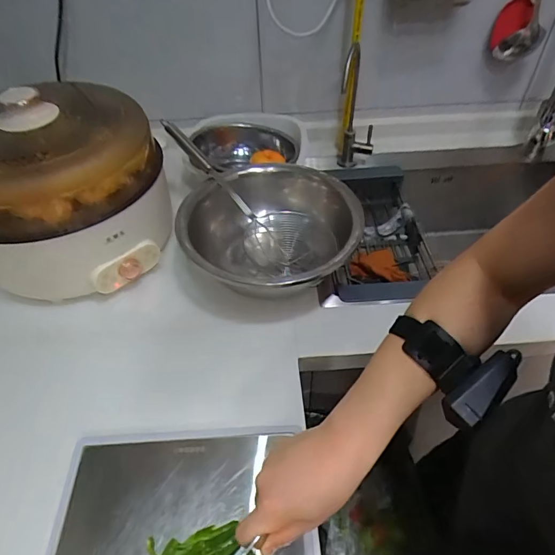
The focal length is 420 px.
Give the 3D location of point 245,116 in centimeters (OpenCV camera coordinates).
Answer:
(-6.9, -34.7, 91.3)

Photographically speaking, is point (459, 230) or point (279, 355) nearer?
point (279, 355)

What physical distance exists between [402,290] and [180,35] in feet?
2.016

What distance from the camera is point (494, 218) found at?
1.025 meters

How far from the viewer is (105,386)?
0.589 m

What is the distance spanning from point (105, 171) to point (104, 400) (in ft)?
1.059

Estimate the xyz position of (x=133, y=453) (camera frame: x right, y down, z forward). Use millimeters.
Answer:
(-172, 211, 507)

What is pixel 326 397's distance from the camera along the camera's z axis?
30.38 inches

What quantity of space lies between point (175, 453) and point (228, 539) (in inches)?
4.52

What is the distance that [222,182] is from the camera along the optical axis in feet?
2.418

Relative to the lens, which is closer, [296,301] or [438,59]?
[296,301]

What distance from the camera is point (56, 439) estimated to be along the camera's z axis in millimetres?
553

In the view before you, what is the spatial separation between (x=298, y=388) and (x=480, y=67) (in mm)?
786

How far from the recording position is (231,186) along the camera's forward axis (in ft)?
2.439

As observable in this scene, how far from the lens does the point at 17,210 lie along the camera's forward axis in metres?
0.569

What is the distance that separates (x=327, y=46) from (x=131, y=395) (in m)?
0.795

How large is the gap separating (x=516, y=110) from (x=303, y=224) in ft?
2.028

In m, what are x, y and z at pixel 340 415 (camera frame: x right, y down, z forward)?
(0.054, 0.119, 0.364)

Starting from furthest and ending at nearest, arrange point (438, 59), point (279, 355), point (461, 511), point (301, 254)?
point (438, 59) > point (301, 254) > point (279, 355) > point (461, 511)

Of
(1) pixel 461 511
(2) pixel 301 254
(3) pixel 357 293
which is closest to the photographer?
(1) pixel 461 511

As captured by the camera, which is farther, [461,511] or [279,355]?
[279,355]

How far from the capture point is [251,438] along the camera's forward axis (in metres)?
0.514

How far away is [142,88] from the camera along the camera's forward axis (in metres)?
1.068
